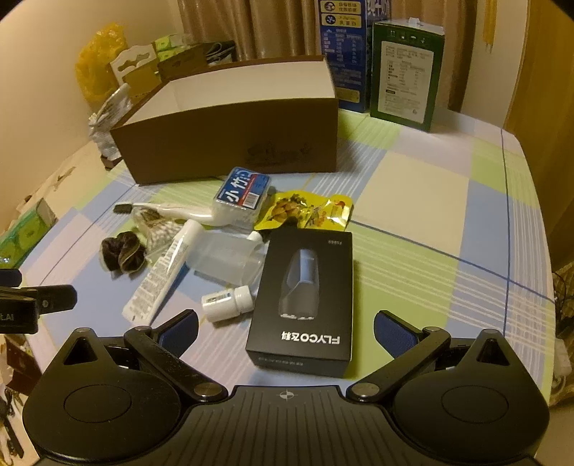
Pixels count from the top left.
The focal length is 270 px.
**Compared with the small white bottle, is the blue carton at 344,54 further right or left in the photo?**
Right

**In comparison with the open brown box at 230,140, is the dark scrunchie positioned left or right in the photo?**
Left

**The black shaver box at 305,301 is where the white tube has to end up. Which way does it move, left or right?**
Right

**How must the open brown box at 230,140 translate in the camera frame (left/right, up/down, forward/back) to arrive where the yellow snack packet at 305,212 is?**
Right by 0.10 m, then down by 0.10 m, then back by 0.03 m

